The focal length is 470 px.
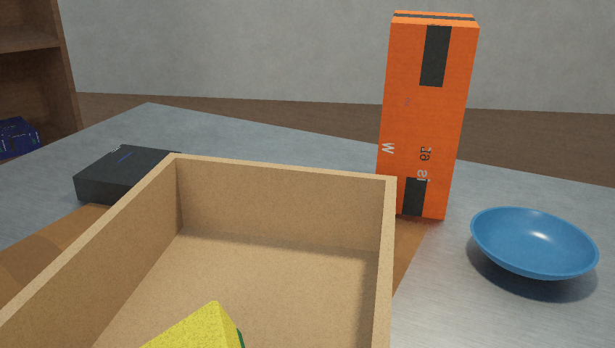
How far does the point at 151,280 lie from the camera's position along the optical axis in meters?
0.38

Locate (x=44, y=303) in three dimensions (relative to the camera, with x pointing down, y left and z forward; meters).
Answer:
(0.073, 0.148, 0.265)

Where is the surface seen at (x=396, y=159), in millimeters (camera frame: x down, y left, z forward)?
(-14, -85, 453)

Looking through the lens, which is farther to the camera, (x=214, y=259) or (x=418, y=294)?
(x=214, y=259)

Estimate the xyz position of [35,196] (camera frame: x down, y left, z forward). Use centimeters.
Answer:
(2.3, 28.5, 49.5)

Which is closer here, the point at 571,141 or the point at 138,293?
the point at 138,293

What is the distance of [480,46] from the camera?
2.62m

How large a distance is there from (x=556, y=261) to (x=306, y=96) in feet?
8.11

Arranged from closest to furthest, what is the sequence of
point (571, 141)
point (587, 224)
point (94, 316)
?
1. point (94, 316)
2. point (587, 224)
3. point (571, 141)

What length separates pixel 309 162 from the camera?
1.910 feet

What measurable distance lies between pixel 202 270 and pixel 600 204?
16.65 inches

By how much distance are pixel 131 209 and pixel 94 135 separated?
34.1cm

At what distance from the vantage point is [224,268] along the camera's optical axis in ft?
1.29

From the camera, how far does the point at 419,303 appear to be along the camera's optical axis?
0.37 metres

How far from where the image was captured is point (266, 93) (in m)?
2.82

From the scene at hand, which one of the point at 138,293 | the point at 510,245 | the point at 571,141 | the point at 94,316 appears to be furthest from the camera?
the point at 571,141

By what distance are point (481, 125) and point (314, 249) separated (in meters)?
2.35

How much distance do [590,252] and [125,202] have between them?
1.241 ft

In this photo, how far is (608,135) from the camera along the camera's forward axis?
2463 millimetres

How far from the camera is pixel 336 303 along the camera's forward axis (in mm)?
359

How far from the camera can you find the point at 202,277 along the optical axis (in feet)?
1.25

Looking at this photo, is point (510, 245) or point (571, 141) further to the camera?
point (571, 141)

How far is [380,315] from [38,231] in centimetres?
34.5
